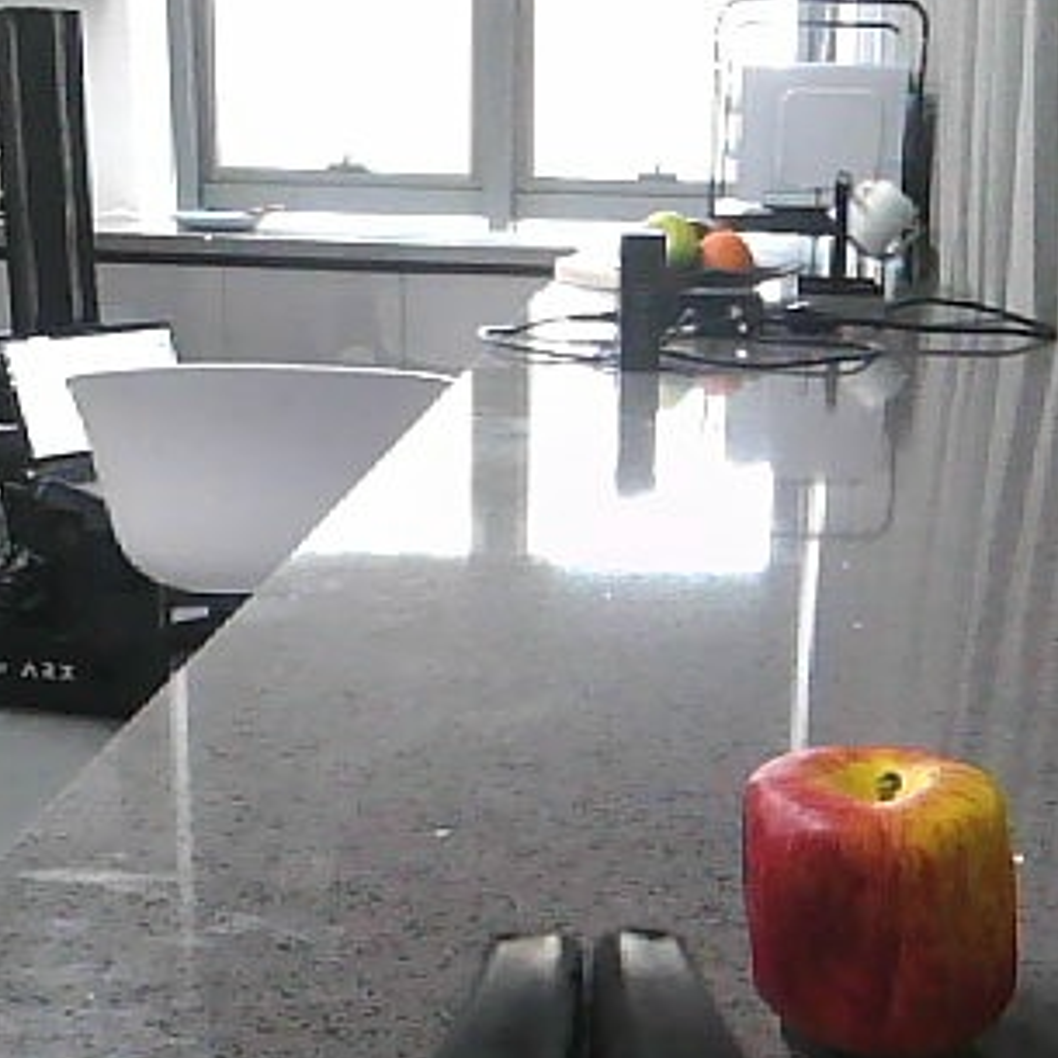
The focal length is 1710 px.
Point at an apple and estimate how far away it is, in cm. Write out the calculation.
Pixel: (886, 907)
Endpoints: (747, 907), (1018, 907)
Size in pixels = 1018 − 747 = 271 px
Actual size ≈ 6.2 cm
Distance = focal length × actual size ÷ size in pixels = 1710 × 6.2 ÷ 271 = 39.1 cm
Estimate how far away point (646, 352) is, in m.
1.742
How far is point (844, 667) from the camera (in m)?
0.719
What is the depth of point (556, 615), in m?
0.786
